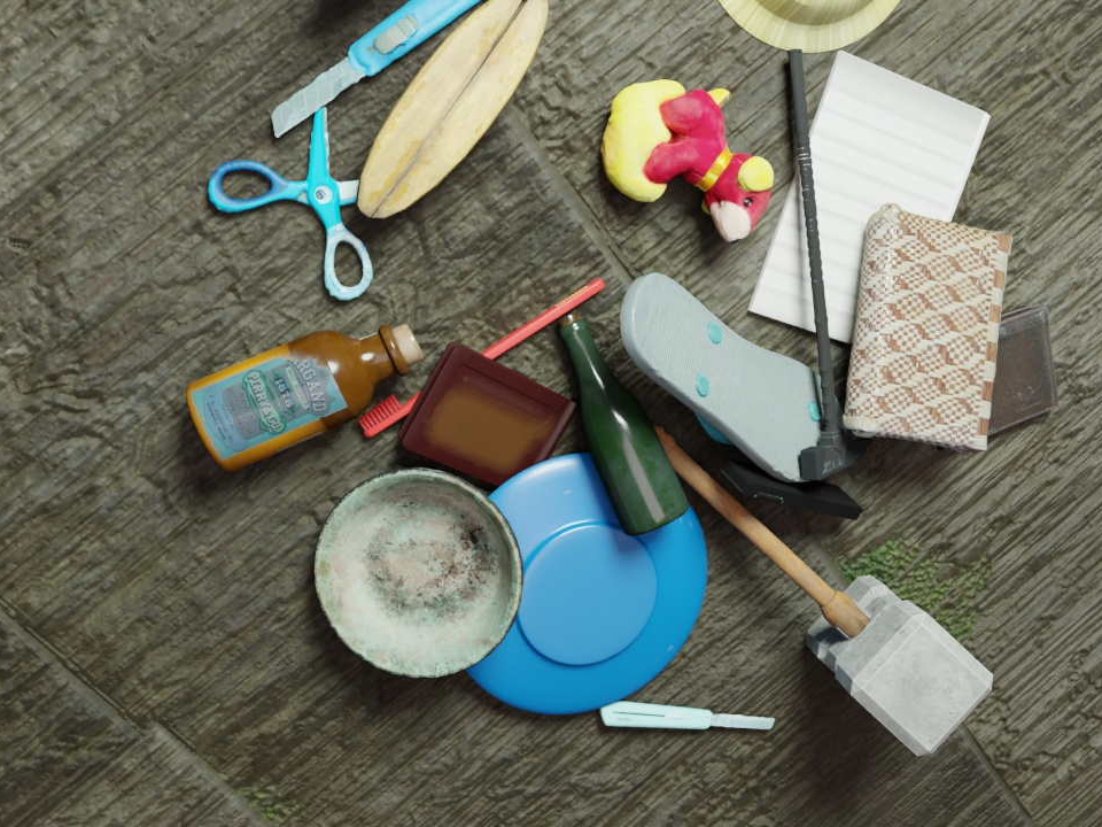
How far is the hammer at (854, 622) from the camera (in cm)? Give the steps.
Edge pixels: (656, 430), (967, 716)
Physical size across the view ≈ 34.1 cm
Apparent size = √((967 - 656)² + (716 - 430)²) = 423 px
Focal length ≈ 1050 px
Distance from the camera = focal length × physical size / apparent size = 1050 × 34.1 / 423 = 84.6 cm
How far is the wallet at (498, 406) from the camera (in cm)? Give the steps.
Edge pixels: (420, 391), (548, 457)
Physical size across the view ≈ 10.9 cm
Apparent size = √((548 - 420)² + (457 - 391)²) = 144 px
Distance from the camera = focal length × physical size / apparent size = 1050 × 10.9 / 144 = 79.5 cm
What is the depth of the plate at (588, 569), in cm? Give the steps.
Edge pixels: (588, 453), (588, 712)
Physical size across the view ≈ 20.7 cm
Apparent size = 712 - 453 = 259 px
Distance from the camera = focal length × physical size / apparent size = 1050 × 20.7 / 259 = 83.9 cm
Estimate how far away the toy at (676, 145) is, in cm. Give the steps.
Edge pixels: (609, 112), (774, 186)
Physical size across the view ≈ 13.3 cm
Apparent size = √((774 - 609)² + (186 - 112)²) = 181 px
Distance from the camera = focal length × physical size / apparent size = 1050 × 13.3 / 181 = 77.2 cm
